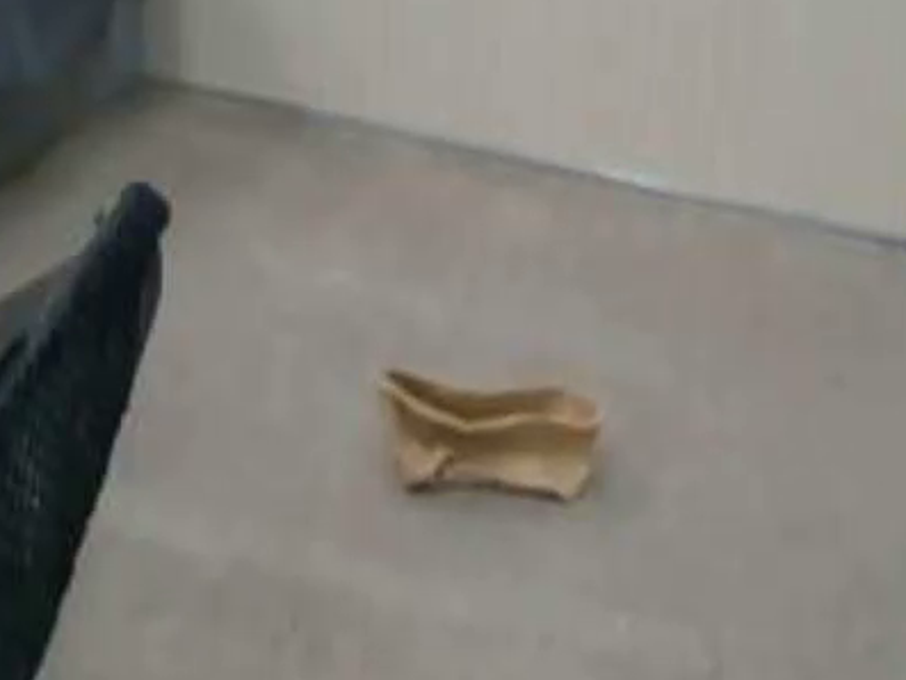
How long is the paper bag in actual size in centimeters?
At full length, the paper bag measures close to 18.5 cm.
